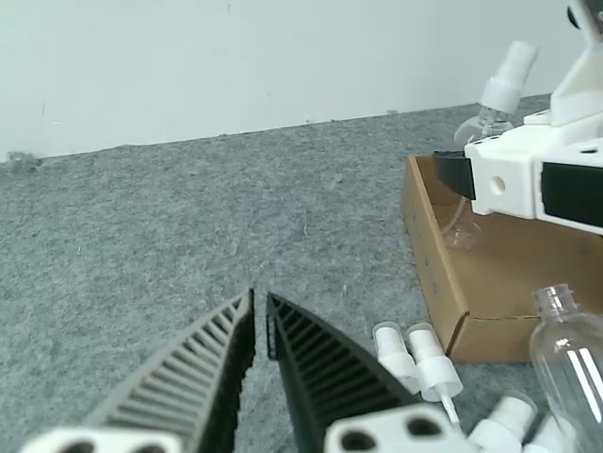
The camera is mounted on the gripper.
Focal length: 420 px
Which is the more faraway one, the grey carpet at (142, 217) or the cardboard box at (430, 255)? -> The grey carpet
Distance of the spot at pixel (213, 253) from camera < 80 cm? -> Yes
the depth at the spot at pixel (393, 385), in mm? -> 88 mm
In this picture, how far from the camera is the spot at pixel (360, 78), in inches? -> 21.0 in
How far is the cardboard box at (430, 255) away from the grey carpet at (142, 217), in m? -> 0.260 m
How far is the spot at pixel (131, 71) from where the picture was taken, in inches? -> 19.5 in
